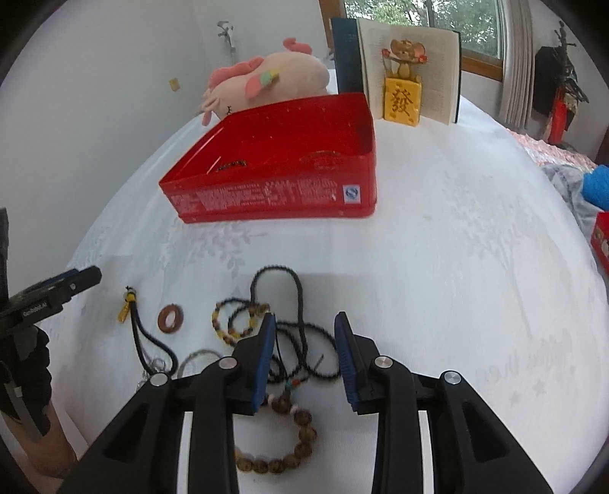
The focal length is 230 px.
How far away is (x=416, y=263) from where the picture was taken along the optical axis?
0.181 m

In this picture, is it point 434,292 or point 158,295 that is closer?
point 434,292

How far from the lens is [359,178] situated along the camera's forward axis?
188 millimetres

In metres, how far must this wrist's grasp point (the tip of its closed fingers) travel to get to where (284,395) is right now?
0.055

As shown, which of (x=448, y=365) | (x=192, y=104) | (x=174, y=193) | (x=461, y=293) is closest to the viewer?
(x=448, y=365)

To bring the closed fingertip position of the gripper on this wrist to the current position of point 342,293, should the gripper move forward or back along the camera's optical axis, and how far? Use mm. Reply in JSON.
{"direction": "forward", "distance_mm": 51}

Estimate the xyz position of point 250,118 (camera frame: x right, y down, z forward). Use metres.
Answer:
(-0.098, -0.259, 0.366)

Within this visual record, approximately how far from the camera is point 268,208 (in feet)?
0.777

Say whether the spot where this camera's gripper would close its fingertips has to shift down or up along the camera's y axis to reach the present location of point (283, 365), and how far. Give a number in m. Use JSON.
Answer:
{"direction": "down", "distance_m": 0.039}

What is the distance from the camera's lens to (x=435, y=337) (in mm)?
142

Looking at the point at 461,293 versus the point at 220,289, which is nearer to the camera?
the point at 461,293

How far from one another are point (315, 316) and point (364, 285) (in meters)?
0.046

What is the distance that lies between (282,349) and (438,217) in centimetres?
19.1

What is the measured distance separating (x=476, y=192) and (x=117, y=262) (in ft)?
1.664

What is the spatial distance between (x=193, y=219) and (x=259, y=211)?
0.096 m

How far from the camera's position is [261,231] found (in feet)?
0.792

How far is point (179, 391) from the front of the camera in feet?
0.217

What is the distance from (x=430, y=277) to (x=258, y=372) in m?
0.154

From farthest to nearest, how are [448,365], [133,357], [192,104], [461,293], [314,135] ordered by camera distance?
[192,104], [314,135], [133,357], [461,293], [448,365]

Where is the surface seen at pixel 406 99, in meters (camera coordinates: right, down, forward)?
(0.186, -0.290, 0.320)

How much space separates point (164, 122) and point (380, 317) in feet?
5.384

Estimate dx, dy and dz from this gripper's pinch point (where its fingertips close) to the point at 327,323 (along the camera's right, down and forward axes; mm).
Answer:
(17, 11, 38)

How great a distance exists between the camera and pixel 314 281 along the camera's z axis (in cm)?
19.2

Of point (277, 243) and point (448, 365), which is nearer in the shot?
point (448, 365)

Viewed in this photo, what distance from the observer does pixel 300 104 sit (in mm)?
333

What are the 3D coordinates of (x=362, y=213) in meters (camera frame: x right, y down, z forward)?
(0.057, -0.044, 0.220)

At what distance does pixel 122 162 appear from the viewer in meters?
0.915
